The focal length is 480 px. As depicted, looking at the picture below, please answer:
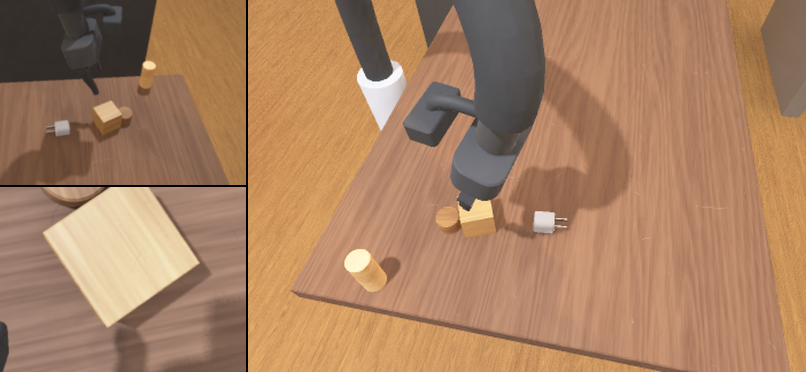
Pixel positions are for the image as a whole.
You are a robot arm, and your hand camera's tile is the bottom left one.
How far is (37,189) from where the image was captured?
23.6 centimetres

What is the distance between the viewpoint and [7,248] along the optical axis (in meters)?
0.235

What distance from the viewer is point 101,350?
0.802 feet

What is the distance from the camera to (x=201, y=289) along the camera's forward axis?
251 millimetres

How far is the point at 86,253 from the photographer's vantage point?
0.195 metres
